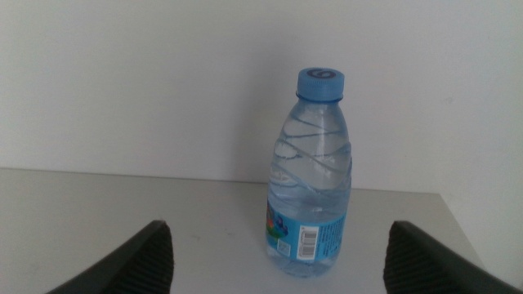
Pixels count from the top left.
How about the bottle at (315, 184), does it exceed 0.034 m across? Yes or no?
Yes.
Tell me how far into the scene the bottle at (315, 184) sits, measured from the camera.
10.8 in.
